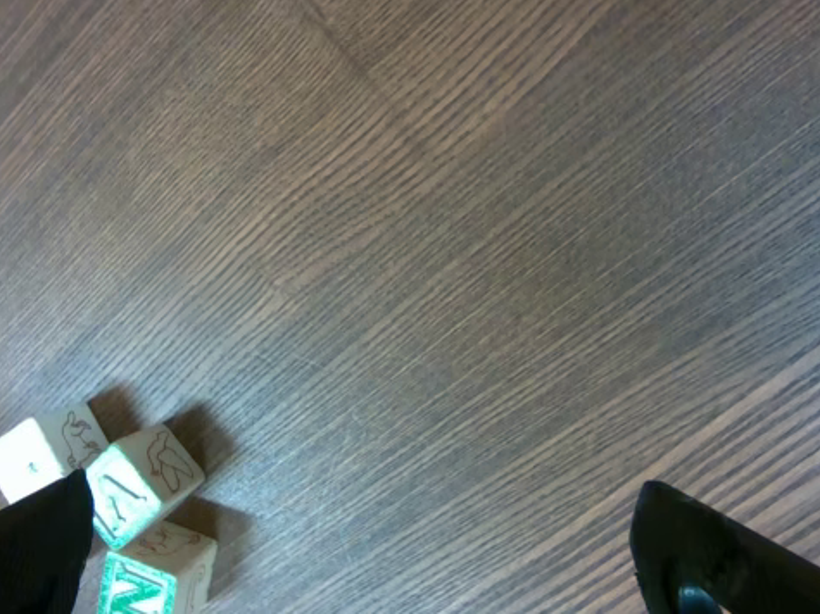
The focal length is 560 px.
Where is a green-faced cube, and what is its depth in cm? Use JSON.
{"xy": [144, 475], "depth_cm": 19.6}
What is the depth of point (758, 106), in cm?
17.1
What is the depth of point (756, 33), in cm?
17.0
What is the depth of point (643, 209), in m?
0.180
